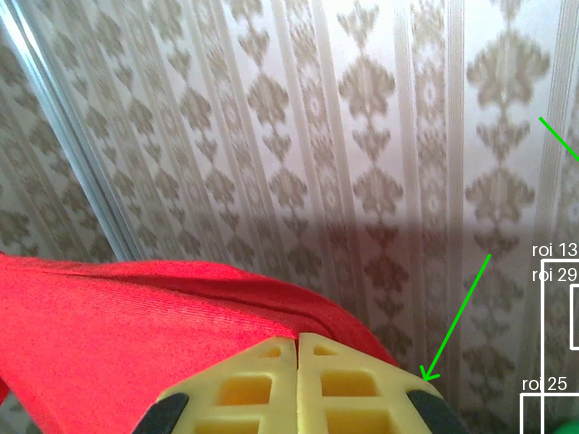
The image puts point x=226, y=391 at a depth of 2.8 inches.
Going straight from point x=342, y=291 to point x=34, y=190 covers 25.1 inches.
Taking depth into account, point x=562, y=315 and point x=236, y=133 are 19.5 inches apart.
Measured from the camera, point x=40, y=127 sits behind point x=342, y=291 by 4.3 inches.
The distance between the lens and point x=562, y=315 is 16.7 inches.
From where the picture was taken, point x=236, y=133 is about 21.3 inches away.
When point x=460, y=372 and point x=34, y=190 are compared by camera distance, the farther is point x=34, y=190.
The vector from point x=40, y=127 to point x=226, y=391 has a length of 32.7 inches.
